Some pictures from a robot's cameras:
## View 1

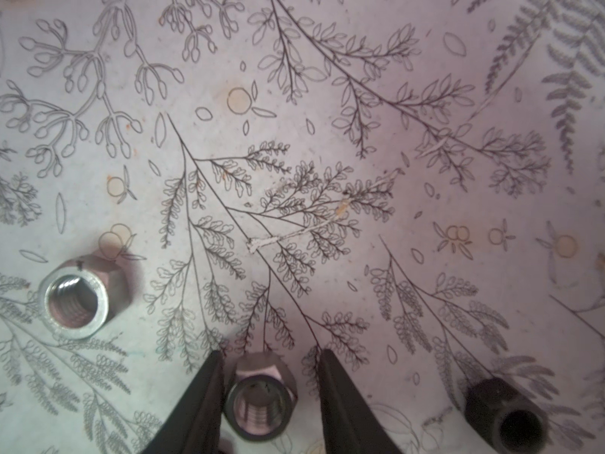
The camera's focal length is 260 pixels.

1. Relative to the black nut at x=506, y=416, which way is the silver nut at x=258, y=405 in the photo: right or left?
left
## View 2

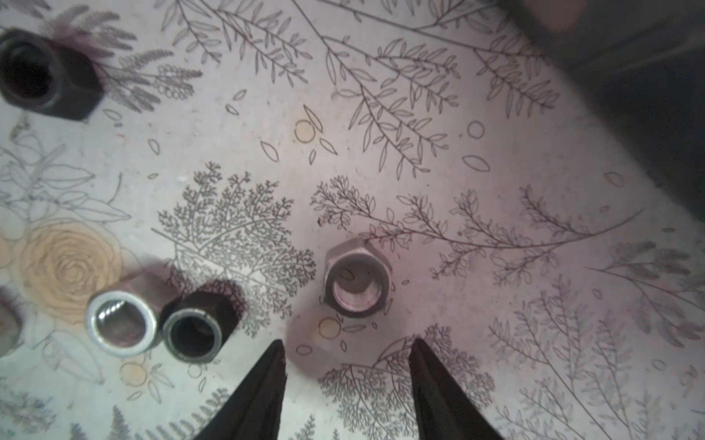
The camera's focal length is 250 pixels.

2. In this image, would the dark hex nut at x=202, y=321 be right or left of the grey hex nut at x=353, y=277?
left
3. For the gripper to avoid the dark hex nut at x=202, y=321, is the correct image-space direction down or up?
down
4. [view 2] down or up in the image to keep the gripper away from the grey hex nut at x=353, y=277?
down
